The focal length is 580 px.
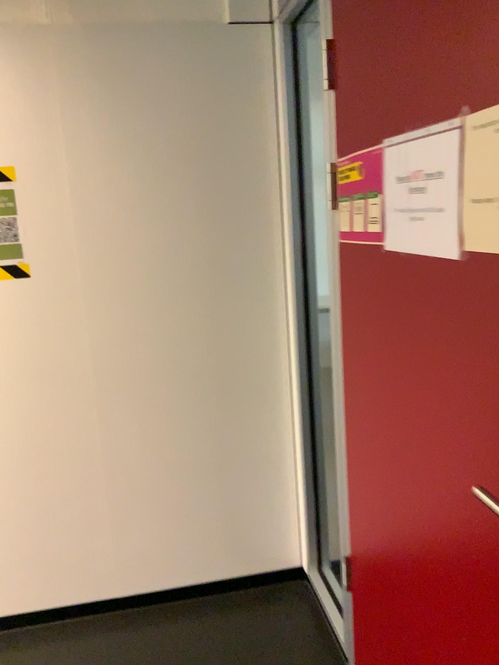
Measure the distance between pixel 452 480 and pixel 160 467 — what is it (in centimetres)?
134

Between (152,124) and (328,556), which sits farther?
(328,556)

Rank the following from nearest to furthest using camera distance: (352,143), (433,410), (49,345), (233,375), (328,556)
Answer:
(433,410) → (352,143) → (49,345) → (233,375) → (328,556)

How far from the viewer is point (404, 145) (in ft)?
3.70

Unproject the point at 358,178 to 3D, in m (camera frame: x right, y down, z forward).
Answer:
(0.27, -0.38, 1.42)

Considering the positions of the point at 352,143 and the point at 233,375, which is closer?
the point at 352,143

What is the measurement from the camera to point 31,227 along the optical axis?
76.4 inches

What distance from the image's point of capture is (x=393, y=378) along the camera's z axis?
1298 millimetres

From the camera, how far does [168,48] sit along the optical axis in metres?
1.93

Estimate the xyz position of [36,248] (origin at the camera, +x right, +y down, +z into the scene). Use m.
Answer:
(-0.72, -0.29, 1.96)

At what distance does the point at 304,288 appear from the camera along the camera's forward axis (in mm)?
2088

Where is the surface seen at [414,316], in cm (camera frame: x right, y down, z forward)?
(33, -3, 114)

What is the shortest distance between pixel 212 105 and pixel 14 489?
1.54 m

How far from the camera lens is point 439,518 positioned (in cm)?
114

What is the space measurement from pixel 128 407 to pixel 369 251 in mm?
1140

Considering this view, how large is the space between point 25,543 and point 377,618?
1305 mm

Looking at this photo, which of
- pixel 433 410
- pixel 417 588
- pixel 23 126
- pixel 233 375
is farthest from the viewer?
pixel 233 375

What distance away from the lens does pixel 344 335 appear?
64.0 inches

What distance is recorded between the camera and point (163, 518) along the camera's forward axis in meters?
2.22

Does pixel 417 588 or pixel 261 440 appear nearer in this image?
pixel 417 588

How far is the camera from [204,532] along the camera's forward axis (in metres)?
2.26

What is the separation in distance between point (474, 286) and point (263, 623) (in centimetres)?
174

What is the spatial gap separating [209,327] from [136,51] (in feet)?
3.17
